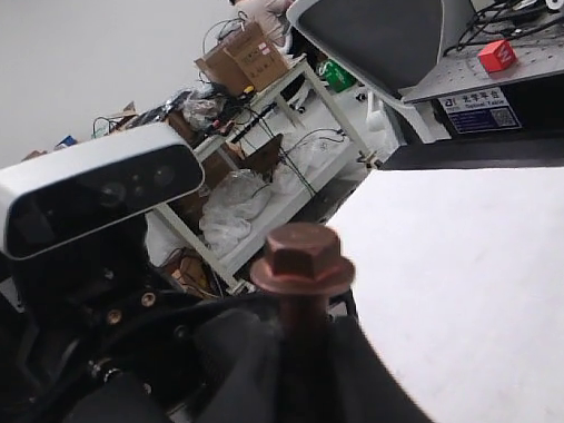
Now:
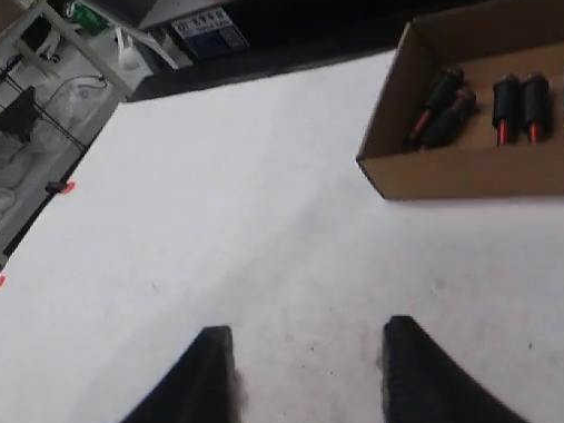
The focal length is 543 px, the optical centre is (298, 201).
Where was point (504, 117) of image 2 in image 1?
out of view
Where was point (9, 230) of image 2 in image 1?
[241, 258]
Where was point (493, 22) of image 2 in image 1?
out of view
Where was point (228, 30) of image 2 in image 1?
[500, 110]
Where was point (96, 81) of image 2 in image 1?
[335, 135]
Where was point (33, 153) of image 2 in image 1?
[272, 192]
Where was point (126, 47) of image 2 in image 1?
[375, 110]
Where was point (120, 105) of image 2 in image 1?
[373, 170]
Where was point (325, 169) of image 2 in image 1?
out of view
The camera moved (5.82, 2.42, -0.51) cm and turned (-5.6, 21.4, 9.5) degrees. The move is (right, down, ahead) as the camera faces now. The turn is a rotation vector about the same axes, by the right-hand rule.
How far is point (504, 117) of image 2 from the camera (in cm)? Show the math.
Same point in image 1: out of view, so can't triangulate
Estimated depth ~ 38.5 cm
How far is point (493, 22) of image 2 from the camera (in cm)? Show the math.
Same point in image 1: out of view, so can't triangulate
Estimated depth ~ 42.7 cm
